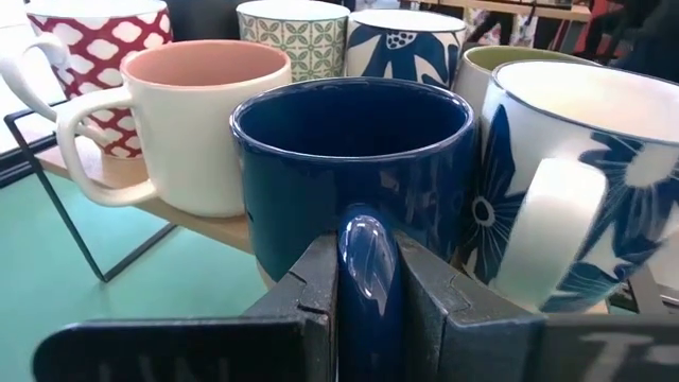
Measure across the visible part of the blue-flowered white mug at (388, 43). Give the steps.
Real size ≈ 7.5 cm
Edges: (347, 38), (458, 53)
Size in pixels = √((458 − 347)² + (53 − 38)²) = 112 px
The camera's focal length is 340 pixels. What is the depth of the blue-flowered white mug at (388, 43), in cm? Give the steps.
Distance from the camera = focal length × real size ÷ size in pixels = 340 × 7.5 ÷ 112 = 22.8 cm
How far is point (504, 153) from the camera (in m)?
0.130
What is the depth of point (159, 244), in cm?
40.7
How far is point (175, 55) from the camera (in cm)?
21.7
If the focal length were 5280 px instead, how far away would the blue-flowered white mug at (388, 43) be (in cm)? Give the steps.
Distance from the camera = focal length × real size ÷ size in pixels = 5280 × 7.5 ÷ 112 = 353.6 cm
